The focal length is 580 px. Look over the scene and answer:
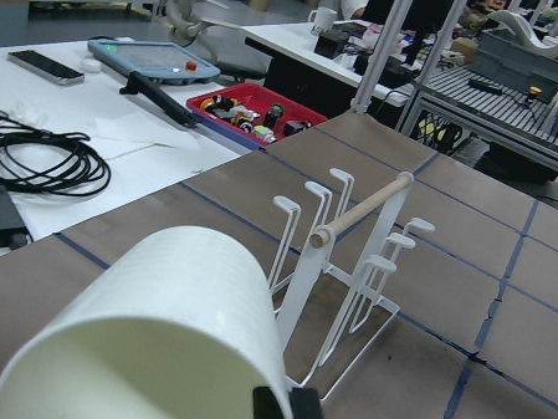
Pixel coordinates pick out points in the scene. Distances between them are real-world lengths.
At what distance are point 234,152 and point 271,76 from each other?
1112mm

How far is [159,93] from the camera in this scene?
1.259m

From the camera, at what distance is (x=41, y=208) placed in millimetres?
830

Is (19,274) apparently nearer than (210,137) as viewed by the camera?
Yes

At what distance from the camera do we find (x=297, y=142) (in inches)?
45.53

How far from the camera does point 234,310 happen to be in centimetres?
15.6

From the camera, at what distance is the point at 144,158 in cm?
106.1

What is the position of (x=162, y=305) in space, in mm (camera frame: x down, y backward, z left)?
(24, -143, 29)

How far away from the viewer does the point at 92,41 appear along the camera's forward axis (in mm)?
1404

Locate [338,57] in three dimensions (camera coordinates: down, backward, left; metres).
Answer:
(-0.560, -2.150, -0.219)

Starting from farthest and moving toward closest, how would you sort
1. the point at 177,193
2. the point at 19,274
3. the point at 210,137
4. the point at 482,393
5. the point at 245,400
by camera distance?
the point at 210,137 → the point at 177,193 → the point at 482,393 → the point at 19,274 → the point at 245,400

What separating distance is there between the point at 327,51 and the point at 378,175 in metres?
1.141

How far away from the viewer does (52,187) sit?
0.871 m

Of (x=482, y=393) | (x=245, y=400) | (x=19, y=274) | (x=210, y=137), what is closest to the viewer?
(x=245, y=400)

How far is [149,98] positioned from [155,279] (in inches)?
46.02

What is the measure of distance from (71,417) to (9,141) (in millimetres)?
871

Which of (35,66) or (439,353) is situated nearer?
(439,353)

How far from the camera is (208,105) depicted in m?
1.287

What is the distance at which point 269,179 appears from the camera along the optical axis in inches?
38.28

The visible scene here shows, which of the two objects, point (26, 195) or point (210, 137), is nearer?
point (26, 195)

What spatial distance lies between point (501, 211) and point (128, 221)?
0.780m

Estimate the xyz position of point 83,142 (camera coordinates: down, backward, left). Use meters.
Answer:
(-0.123, -1.037, 0.356)

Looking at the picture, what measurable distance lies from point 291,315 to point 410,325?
25.8cm
